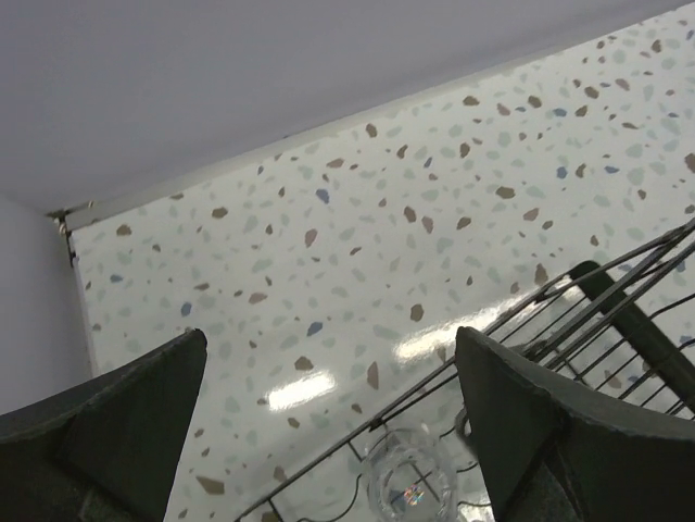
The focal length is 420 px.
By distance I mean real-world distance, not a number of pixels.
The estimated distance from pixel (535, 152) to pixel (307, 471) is 17.0 inches.
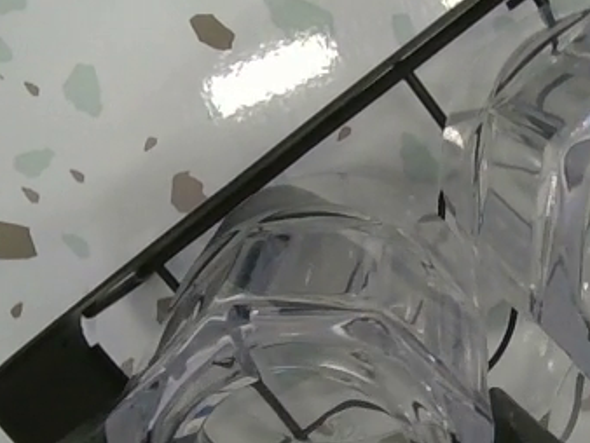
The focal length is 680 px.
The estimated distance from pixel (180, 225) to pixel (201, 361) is 4.4 inches.
